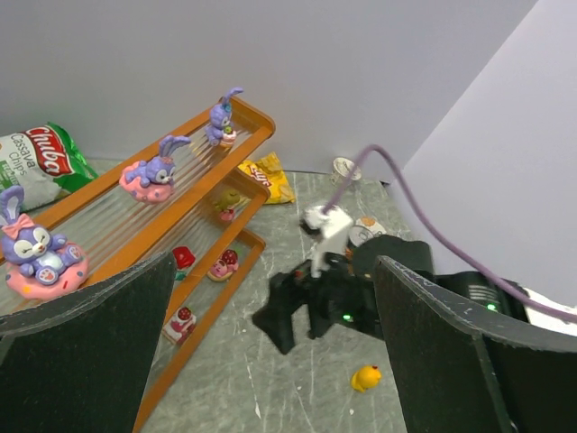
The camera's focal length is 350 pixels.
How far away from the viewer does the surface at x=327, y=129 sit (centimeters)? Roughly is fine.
95 centimeters
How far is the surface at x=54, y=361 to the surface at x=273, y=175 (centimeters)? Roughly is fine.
90 centimeters
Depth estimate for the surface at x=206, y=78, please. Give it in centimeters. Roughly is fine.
73 centimeters
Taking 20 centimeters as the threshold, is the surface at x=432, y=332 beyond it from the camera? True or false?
false
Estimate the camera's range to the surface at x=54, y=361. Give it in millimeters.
74 millimeters
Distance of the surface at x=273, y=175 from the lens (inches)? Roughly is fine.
38 inches
